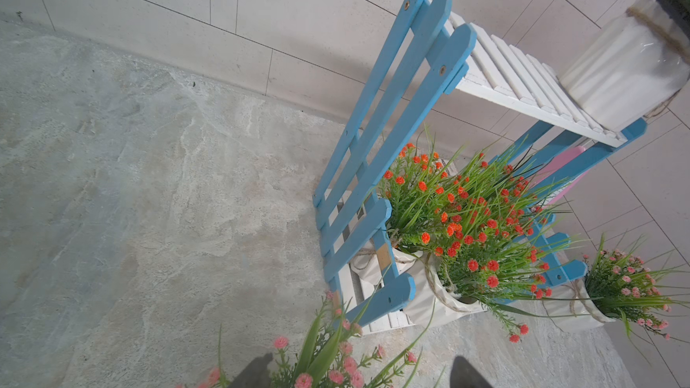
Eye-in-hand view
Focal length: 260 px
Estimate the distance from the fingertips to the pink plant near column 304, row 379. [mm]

89

